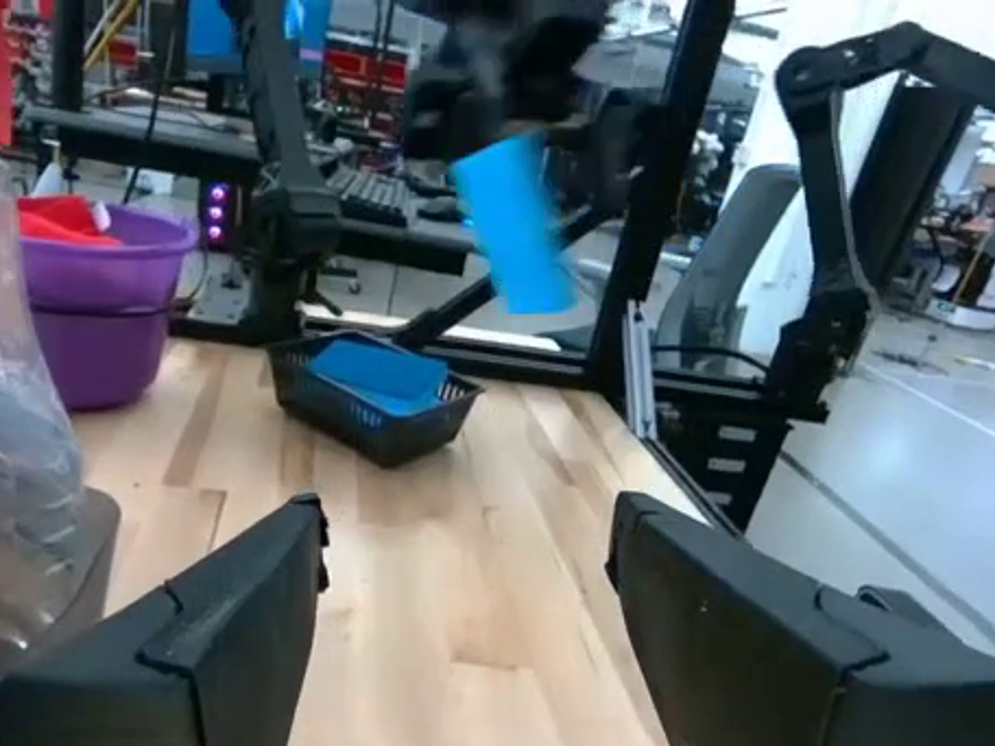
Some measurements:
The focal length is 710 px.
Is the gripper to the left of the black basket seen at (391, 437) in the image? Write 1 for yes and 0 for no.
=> 0
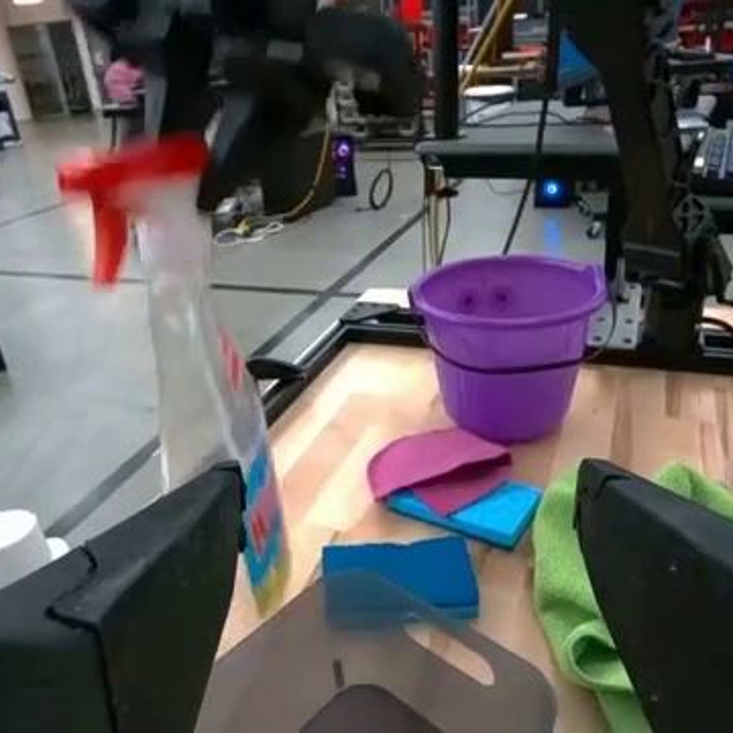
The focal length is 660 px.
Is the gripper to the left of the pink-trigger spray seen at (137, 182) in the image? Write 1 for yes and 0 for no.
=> 0
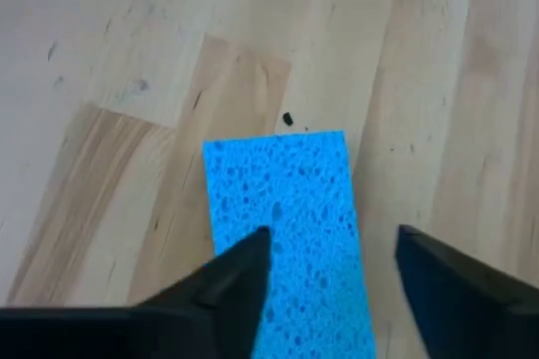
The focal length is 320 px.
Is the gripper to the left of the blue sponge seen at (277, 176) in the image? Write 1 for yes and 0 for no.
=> 0
